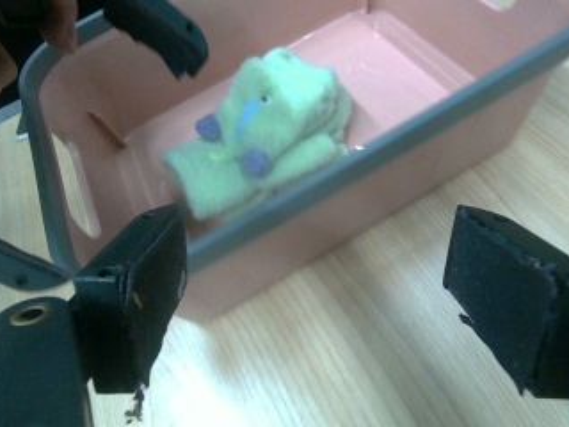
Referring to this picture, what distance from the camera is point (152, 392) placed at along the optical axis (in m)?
0.211

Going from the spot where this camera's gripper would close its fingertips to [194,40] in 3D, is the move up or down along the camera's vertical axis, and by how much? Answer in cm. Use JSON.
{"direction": "up", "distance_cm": 7.1}

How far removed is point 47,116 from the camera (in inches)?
8.90

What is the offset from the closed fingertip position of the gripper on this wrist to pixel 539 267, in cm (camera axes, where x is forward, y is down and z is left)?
(-4.5, 0.3, -3.8)

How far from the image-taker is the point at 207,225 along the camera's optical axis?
244mm

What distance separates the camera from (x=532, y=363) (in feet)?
0.227

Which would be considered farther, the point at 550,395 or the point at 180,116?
the point at 180,116

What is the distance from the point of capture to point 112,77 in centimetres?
27.2

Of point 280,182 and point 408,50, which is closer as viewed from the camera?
point 280,182

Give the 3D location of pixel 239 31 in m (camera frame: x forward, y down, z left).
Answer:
(0.292, -0.139, 0.034)

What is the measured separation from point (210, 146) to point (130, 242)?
165mm

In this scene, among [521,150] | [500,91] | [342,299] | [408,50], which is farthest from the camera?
[408,50]

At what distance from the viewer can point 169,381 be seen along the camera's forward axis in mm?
212

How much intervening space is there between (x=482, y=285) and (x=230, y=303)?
0.153 meters

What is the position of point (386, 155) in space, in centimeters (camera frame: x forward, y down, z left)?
(15.7, -2.3, -4.1)

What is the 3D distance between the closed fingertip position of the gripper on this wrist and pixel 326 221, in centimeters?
7.8

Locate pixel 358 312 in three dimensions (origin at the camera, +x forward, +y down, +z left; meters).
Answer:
(0.209, 0.053, -0.040)

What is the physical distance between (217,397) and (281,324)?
50mm

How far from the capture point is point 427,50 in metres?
0.287

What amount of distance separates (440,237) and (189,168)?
0.488ft

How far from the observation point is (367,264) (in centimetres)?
22.1

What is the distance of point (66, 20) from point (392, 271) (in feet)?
0.618

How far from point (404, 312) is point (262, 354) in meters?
0.079

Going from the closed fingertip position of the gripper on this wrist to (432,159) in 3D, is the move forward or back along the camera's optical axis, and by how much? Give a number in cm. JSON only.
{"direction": "forward", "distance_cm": 8.3}

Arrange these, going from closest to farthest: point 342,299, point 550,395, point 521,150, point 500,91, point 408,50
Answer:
point 550,395, point 500,91, point 342,299, point 521,150, point 408,50

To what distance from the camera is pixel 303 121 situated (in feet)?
0.717

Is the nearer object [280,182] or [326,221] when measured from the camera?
[326,221]
